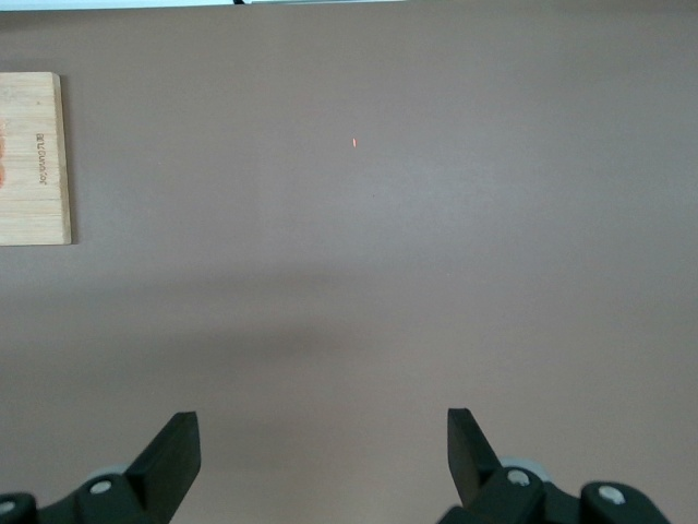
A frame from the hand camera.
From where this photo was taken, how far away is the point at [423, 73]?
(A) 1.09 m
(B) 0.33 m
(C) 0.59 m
C
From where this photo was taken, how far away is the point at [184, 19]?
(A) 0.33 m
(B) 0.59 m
B
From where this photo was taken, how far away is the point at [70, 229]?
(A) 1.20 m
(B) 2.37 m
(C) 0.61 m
C
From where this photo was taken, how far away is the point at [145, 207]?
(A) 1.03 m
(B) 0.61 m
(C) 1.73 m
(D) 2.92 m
B
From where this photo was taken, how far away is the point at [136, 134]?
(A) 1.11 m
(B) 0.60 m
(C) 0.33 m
B
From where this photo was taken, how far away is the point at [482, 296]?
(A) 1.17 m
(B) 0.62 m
B
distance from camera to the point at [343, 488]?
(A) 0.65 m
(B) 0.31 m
A
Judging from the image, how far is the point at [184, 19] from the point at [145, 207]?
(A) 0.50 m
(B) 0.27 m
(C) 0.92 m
B
